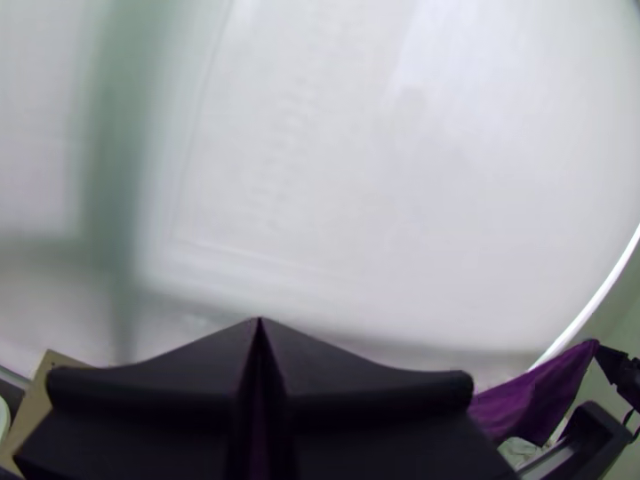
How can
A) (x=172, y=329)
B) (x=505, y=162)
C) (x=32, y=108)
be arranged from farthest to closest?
(x=172, y=329)
(x=505, y=162)
(x=32, y=108)

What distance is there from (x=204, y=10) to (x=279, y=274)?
1.160 ft

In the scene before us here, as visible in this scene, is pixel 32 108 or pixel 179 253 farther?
pixel 179 253

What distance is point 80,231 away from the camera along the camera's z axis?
12.93 inches

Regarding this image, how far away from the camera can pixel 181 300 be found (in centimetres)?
43.7

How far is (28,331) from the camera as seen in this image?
0.399 metres

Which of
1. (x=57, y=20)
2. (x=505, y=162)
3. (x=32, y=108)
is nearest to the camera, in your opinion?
(x=57, y=20)

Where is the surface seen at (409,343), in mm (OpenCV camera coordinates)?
(192, 209, 592)

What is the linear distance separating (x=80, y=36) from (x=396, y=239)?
47.9cm

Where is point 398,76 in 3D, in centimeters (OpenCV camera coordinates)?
(9.7, -18.2, 30.4)

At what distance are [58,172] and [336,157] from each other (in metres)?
0.351

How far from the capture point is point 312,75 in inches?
11.46

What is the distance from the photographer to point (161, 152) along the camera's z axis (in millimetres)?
303

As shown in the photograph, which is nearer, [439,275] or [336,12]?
[336,12]

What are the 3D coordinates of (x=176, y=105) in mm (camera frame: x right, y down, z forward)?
(-147, -147, 278)

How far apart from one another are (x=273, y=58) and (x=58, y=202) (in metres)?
0.330

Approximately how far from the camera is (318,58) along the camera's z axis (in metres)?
0.282

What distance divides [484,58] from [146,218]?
0.486m

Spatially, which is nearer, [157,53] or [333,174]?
[157,53]

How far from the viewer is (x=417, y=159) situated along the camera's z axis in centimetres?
36.6

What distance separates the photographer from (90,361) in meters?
0.476

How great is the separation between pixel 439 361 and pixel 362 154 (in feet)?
1.829

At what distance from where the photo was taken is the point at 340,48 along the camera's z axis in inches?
10.98
